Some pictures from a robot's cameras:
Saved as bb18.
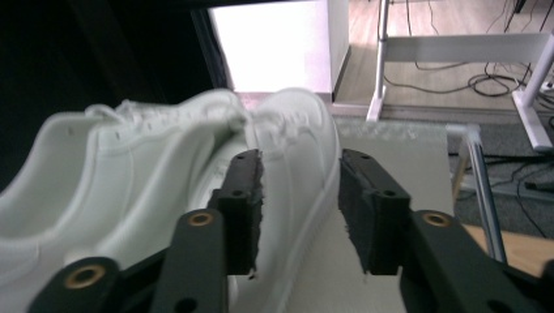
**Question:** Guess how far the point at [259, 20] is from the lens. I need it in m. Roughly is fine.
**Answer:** 1.7 meters.

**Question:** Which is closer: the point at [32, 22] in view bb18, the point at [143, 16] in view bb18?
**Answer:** The point at [32, 22] in view bb18.

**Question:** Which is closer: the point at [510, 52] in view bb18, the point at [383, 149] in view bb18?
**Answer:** The point at [383, 149] in view bb18.

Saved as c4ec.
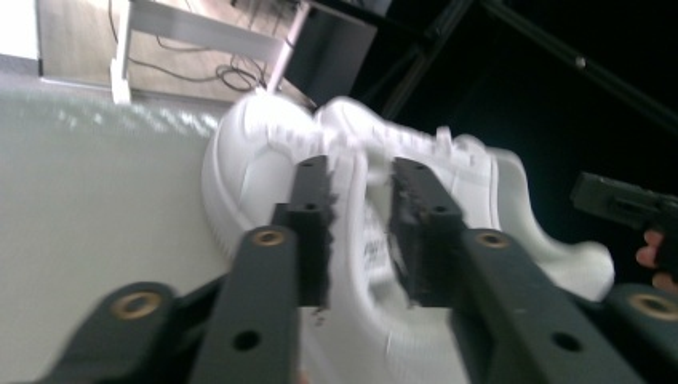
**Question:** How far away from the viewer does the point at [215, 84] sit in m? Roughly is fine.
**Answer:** 1.9 meters.

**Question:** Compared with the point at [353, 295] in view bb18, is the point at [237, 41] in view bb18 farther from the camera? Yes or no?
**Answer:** Yes.

